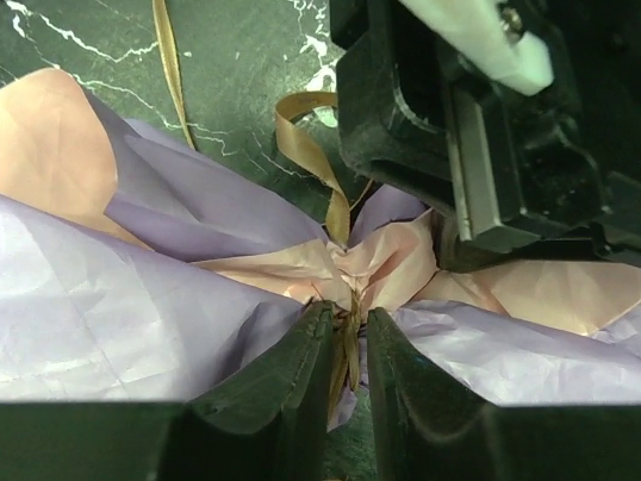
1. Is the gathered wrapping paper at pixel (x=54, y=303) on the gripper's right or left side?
The answer is left.
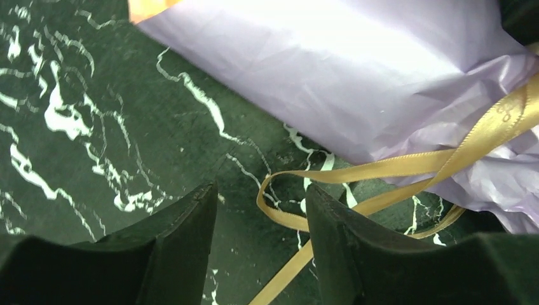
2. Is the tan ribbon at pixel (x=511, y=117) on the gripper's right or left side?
The answer is right.
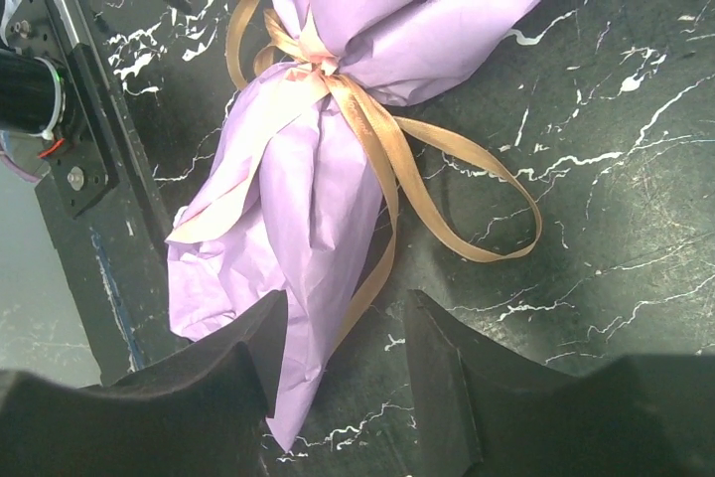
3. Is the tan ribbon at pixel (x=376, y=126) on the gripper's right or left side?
The answer is right.
